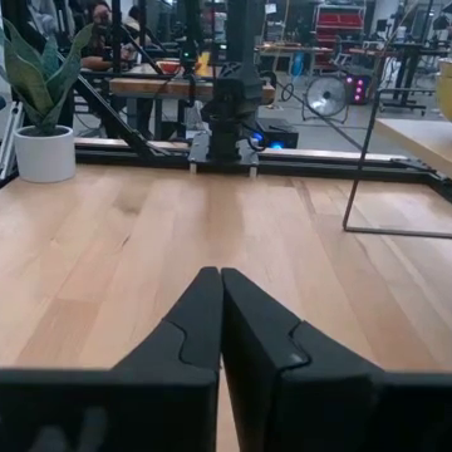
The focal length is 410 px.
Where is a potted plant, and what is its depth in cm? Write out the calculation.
Pixel: (39, 77)
Opposite edges: (30, 181), (38, 52)
Size in the image = sqrt((38 - 30)^2 + (181 - 52)^2) = 129 px
Physical size ≈ 20.2 cm
Distance = focal length * physical size / size in the image = 410 * 20.2 / 129 = 64.2 cm
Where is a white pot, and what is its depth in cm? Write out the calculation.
Pixel: (45, 152)
Opposite edges: (17, 155), (74, 153)
Size in the image = sqrt((74 - 17)^2 + (155 - 153)^2) = 57 px
Physical size ≈ 9.2 cm
Distance = focal length * physical size / size in the image = 410 * 9.2 / 57 = 66.2 cm
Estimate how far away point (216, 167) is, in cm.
74.0
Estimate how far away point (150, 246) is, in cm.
51.3
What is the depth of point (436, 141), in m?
0.40
